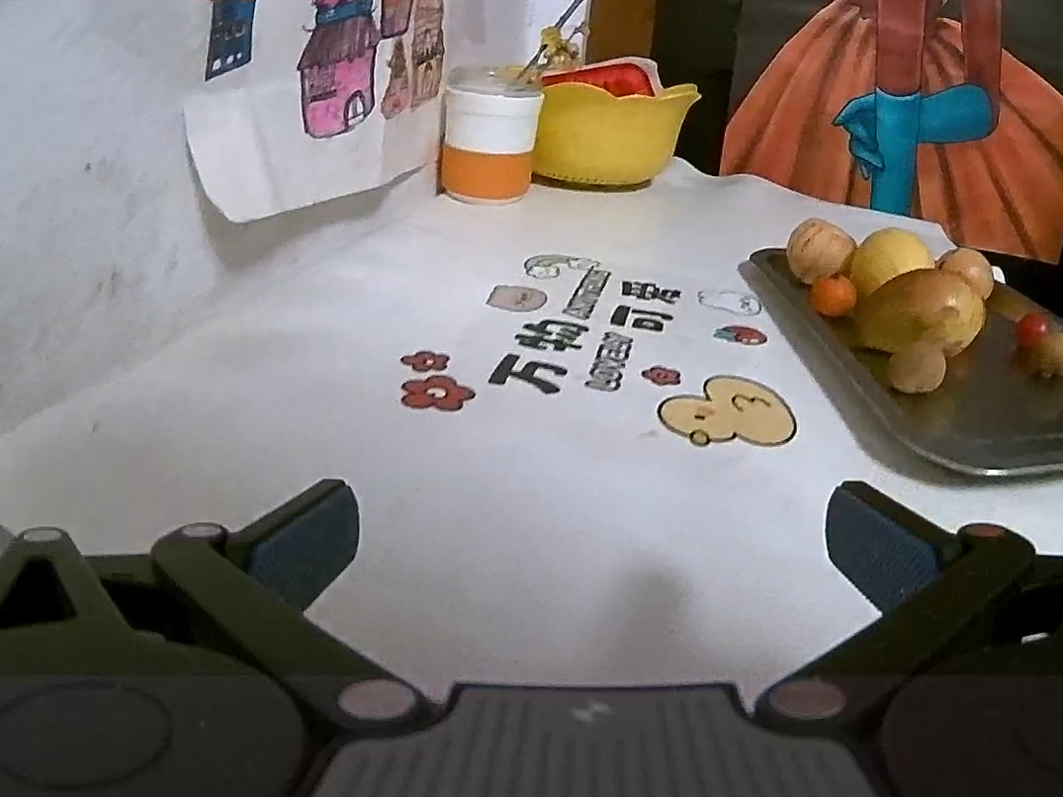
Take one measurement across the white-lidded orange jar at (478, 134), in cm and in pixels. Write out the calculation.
Physical span ≈ 7.7 cm
Edges: (443, 132), (535, 139)
Span in the image = √((535 - 443)² + (139 - 132)²) = 92 px
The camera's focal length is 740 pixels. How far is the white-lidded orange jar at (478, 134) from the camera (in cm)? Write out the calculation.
Depth = focal length · physical span / span in the image = 740 · 7.7 / 92 = 61.9 cm
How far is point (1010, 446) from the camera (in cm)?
29.6
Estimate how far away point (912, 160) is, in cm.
102.3
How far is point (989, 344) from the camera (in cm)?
41.6
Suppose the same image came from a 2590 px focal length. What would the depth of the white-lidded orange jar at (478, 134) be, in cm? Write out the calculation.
Depth = focal length · physical span / span in the image = 2590 · 7.7 / 92 = 216.8 cm
